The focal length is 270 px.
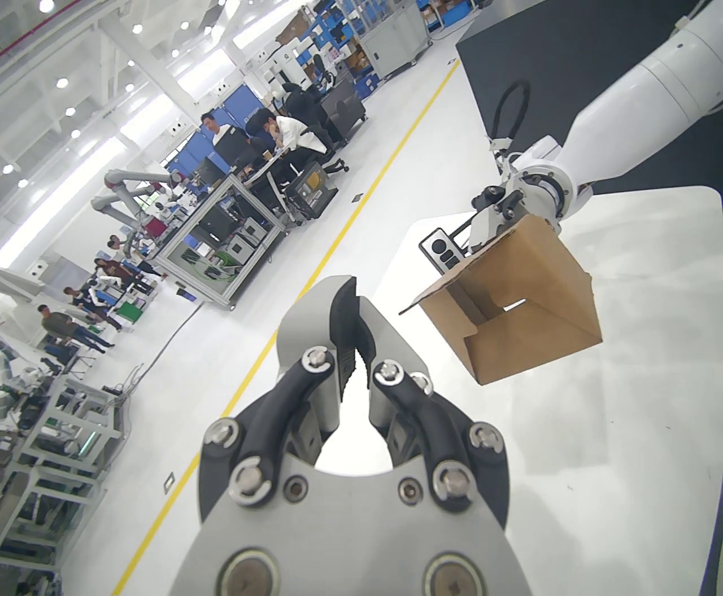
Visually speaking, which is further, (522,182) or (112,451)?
(112,451)

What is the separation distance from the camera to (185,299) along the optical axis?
4.392m

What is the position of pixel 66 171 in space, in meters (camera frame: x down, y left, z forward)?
(-2.748, 6.095, 5.252)

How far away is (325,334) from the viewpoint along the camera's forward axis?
0.329ft

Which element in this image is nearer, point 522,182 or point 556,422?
point 522,182

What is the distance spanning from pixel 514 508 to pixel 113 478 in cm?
372.3

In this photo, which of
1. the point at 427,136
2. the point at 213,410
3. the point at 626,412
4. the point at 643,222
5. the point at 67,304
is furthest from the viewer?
the point at 67,304

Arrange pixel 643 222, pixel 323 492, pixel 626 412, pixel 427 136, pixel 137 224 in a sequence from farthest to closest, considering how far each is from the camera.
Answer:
pixel 137 224 → pixel 427 136 → pixel 643 222 → pixel 626 412 → pixel 323 492

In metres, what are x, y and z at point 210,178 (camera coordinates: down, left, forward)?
(-1.488, 1.724, 3.226)

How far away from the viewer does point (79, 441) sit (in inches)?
106.95

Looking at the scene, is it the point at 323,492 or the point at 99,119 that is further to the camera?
the point at 99,119

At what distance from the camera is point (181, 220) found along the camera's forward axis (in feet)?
9.591

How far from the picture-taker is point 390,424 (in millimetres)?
87

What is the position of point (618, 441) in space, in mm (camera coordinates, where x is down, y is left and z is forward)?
(165, -313, 290)

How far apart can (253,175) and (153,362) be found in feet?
9.477

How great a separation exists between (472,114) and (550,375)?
2854 millimetres

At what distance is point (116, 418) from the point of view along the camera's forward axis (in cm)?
319.0

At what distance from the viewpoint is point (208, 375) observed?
2.475 metres

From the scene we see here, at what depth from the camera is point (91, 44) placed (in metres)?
4.087

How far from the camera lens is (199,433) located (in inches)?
79.91

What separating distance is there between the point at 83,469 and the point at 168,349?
1.561m

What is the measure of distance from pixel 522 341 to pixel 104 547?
3.436m

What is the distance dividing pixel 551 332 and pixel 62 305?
7.592 metres
